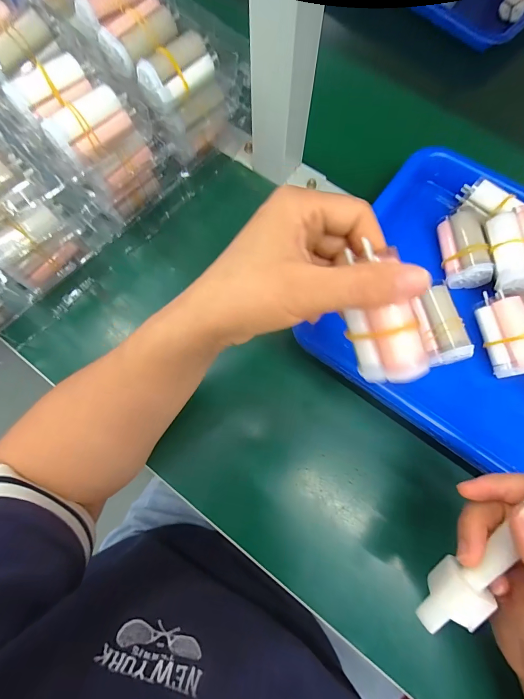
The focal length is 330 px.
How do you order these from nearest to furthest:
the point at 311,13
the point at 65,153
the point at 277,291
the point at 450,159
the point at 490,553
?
the point at 277,291, the point at 490,553, the point at 311,13, the point at 65,153, the point at 450,159

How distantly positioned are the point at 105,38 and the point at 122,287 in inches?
7.99

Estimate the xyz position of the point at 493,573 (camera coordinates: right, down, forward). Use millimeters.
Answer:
(129, 125, 185)

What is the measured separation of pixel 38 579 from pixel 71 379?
11.3 cm

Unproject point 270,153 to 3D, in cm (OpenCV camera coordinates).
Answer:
(0.9, -19.3, 32.7)

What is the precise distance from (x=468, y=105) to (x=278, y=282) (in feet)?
1.81

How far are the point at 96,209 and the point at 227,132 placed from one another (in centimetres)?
17.1

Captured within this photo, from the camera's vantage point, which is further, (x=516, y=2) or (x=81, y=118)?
(x=516, y=2)

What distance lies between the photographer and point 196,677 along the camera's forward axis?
175 millimetres

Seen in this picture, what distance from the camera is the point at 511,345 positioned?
0.866ft

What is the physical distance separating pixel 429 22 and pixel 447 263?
1.205 ft

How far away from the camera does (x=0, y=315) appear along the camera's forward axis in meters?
0.29

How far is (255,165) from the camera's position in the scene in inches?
14.03

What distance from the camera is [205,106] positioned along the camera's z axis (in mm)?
306

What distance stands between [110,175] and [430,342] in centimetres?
30.8

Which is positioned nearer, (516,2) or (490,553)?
(490,553)

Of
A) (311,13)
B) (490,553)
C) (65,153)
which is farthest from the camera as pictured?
(65,153)

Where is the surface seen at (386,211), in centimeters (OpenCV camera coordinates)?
(11.5, -12.8, 30.7)

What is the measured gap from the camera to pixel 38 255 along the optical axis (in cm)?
28.8

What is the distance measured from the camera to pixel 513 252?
26.5cm

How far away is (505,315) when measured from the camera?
26.6 centimetres

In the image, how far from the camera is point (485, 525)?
194 millimetres

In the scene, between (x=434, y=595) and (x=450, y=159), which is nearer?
(x=434, y=595)
